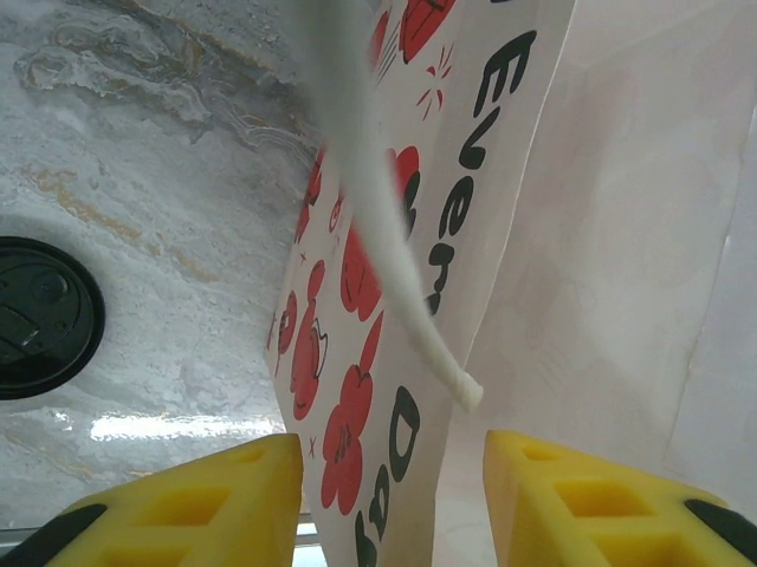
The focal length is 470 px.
For a person standing where the camera is and facing the same way, which hand, left or right, is nearer to the black lid?

left

A crop window starts centred on the image; to bring it closer to the black lid, should it slide left or right?

left

